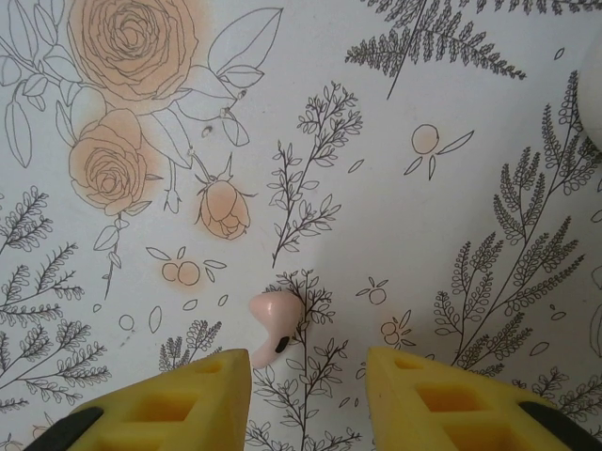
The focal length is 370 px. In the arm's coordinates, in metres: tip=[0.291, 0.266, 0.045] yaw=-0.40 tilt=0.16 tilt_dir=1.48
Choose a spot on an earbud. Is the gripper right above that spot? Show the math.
Earbud: pixel (274, 324)
Spot straight below the gripper: (311, 303)
Offset right in the image ~ -0.012 m
Offset up in the image ~ -0.004 m
Image right, in the arm's axes = (cos(yaw), sin(yaw)) = (cos(-0.40), sin(-0.40)) = (0.921, -0.389)
Image up, in the arm's axes = (-sin(yaw), cos(yaw)) = (0.389, 0.921)
Move = offset right * image right + offset up * image up = -0.012 * (0.921, -0.389) + (-0.004) * (0.389, 0.921) = (-0.013, 0.001) m
Target = tip + move = (0.291, 0.266) + (-0.013, 0.001) = (0.278, 0.267) m
Distance to move = sqrt((-0.013)**2 + 0.001**2) = 0.013 m
Lined up (within 0.02 m)? 0.013 < 0.02, so yes
